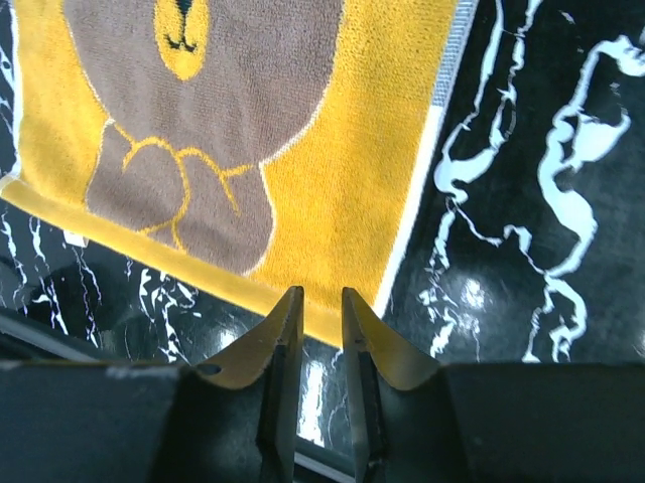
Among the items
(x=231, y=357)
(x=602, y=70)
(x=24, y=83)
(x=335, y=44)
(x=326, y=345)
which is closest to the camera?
(x=231, y=357)

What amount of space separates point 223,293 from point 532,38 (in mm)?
182

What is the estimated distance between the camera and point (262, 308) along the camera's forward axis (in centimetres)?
20.9

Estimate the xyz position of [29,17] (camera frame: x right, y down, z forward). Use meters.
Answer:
(-0.170, -0.131, 0.224)

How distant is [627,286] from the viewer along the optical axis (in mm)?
154

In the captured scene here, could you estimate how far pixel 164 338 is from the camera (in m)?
0.272

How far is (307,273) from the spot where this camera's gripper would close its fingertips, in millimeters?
47

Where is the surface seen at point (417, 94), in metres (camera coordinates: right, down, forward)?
(0.037, -0.061, 0.157)

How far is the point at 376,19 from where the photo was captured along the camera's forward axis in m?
0.153

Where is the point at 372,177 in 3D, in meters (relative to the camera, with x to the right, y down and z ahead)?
(0.020, -0.030, 0.173)

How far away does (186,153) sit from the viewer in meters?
0.208

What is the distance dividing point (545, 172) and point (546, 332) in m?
0.070

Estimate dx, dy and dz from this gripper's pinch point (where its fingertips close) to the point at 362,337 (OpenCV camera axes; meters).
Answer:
(0.010, 0.003, -0.054)

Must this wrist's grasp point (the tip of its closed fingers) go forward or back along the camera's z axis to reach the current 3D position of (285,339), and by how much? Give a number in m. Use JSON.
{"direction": "back", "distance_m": 0.055}

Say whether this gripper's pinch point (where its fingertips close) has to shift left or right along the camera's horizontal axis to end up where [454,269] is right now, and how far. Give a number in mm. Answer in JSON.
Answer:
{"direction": "right", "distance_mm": 60}

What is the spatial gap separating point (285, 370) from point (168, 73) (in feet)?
0.589

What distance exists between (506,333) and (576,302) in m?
0.032

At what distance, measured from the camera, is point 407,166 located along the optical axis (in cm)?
16.8

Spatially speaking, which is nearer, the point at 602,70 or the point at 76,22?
the point at 602,70

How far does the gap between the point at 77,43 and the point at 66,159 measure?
0.216 feet

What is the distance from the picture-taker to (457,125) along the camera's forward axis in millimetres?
161

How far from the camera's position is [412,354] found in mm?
84

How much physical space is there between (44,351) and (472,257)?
0.342 metres

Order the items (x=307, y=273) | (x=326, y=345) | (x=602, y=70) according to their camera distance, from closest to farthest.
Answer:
1. (x=602, y=70)
2. (x=307, y=273)
3. (x=326, y=345)

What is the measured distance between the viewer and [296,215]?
190 mm

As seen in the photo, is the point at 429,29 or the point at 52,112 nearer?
the point at 429,29

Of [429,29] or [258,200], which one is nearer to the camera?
[429,29]
